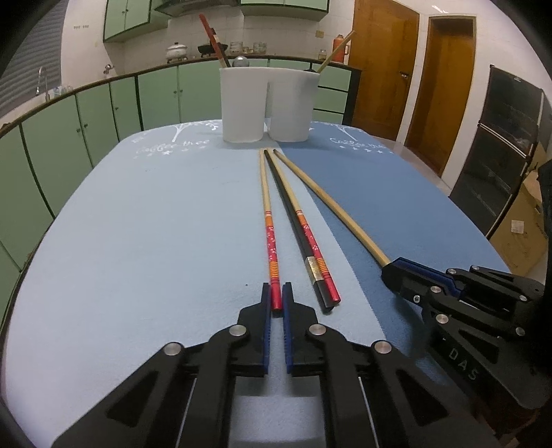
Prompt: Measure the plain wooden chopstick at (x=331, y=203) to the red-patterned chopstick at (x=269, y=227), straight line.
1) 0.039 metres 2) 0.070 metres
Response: 2) 0.070 metres

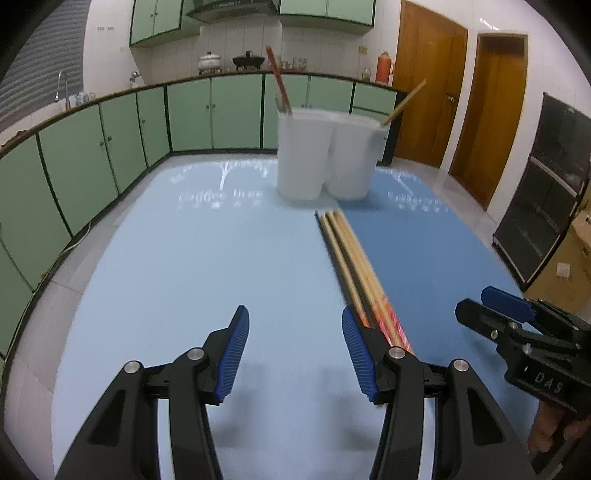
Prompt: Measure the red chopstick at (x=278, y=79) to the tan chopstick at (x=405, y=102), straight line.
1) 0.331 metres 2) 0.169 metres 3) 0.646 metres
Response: 2) 0.169 metres

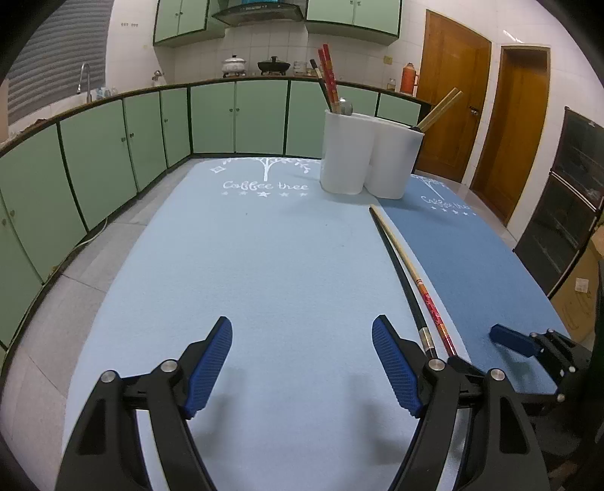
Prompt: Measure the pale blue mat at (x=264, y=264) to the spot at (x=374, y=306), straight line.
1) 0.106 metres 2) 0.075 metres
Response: 1) 0.106 metres

